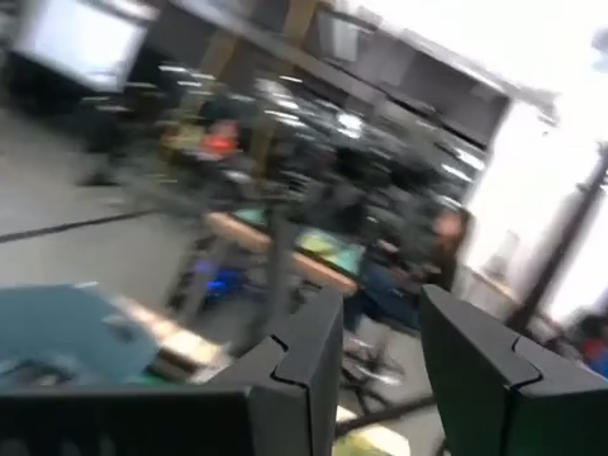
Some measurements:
Between the surface at [84, 48] and the surface at [483, 46], the one more in the foreground is the surface at [483, 46].
Between the surface at [504, 118] and the surface at [335, 298], the one more in the foreground is the surface at [335, 298].
The image puts the surface at [511, 128] at a depth of 4.30 meters.
The surface at [184, 82] lies at roughly 4.50 meters from the camera.
